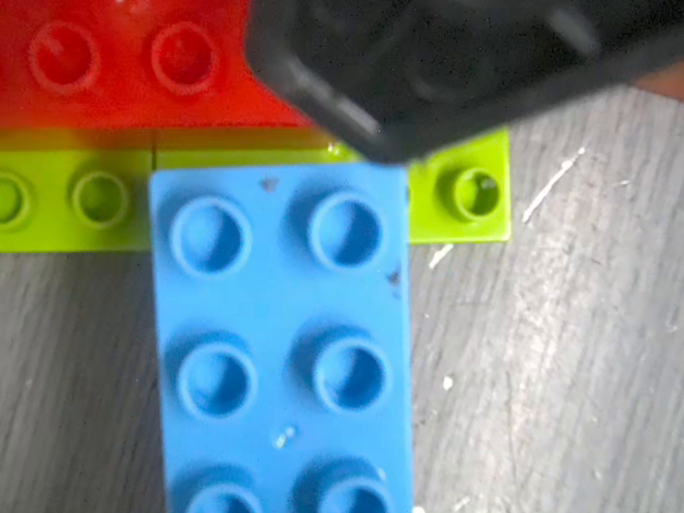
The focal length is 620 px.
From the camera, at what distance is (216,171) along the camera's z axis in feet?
0.249

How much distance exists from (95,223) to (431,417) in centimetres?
7.6

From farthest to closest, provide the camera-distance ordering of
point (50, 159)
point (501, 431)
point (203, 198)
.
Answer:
point (501, 431) > point (50, 159) > point (203, 198)

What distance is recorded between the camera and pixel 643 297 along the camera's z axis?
140mm

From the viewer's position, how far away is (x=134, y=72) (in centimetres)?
8.5

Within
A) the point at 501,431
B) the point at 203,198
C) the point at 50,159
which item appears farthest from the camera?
the point at 501,431

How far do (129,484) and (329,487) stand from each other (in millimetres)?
61

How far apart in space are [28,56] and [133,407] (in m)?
0.065

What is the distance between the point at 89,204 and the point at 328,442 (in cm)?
5.6

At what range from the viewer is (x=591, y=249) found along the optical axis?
138mm

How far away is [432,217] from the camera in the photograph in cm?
11.9

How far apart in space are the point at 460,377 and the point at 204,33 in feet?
0.273

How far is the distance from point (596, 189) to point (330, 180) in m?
0.082

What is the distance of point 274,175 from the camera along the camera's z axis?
0.077m

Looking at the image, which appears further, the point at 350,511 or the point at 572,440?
the point at 572,440

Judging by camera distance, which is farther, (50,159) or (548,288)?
(548,288)

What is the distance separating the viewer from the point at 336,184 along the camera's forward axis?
0.078m

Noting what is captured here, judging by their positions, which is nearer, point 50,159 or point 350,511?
point 350,511

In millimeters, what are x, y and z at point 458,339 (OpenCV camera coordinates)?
(23, 16, 132)

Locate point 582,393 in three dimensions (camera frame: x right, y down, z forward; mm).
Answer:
(50, 27, 137)

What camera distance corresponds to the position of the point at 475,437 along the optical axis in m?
0.132

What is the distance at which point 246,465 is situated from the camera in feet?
0.252

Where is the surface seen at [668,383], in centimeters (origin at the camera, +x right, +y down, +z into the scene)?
(6.9, 2.5, 14.1)
